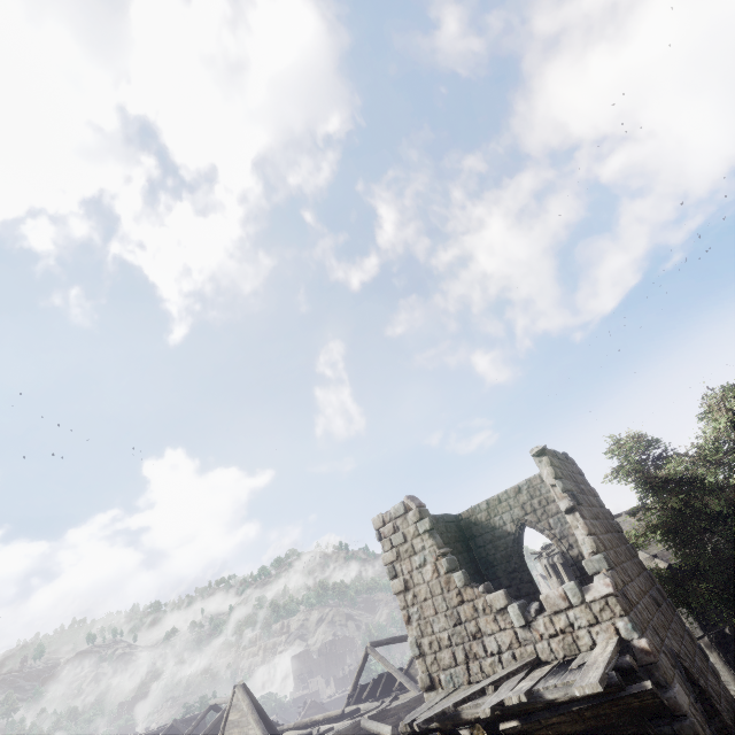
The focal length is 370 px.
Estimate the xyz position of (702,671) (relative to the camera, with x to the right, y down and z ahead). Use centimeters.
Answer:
(885, 803, 972)

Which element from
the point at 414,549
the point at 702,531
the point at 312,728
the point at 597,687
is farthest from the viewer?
the point at 312,728

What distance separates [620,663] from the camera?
7148 mm

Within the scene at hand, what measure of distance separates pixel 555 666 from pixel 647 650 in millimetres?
1905

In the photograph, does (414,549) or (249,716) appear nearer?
(414,549)

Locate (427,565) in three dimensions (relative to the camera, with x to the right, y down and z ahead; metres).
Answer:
(1.86, 6.11, 11.34)

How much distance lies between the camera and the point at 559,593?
8.94 meters

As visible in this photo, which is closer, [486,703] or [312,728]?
[486,703]

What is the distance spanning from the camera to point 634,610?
8.62 meters

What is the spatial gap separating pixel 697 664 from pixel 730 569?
13.6ft

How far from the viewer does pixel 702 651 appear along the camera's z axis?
430 inches

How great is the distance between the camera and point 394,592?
1176cm

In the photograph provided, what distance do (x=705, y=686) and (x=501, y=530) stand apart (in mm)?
7130

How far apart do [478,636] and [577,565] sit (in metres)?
5.90

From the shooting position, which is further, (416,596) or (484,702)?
(416,596)

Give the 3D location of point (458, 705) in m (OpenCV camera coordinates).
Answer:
(1.98, 7.33, 7.97)

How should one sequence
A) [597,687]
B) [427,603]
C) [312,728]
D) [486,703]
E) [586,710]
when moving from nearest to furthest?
[597,687] < [586,710] < [486,703] < [427,603] < [312,728]

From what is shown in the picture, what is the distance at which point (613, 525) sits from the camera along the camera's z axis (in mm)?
12695

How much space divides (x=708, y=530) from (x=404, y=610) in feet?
36.3

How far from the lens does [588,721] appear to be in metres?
6.74

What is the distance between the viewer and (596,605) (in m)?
8.44

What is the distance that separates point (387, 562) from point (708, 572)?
37.8ft

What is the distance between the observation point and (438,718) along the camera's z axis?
307 inches
